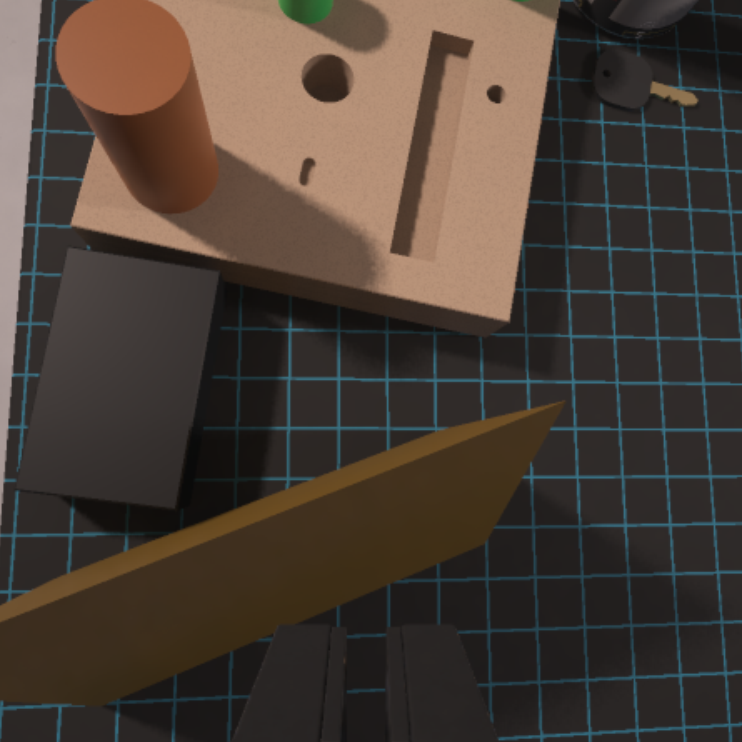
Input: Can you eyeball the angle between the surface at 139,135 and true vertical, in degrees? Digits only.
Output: 0
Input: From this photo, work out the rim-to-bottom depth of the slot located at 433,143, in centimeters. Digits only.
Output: 0.9
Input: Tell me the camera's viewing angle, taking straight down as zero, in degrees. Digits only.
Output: 11
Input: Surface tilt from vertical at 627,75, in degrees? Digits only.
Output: 90
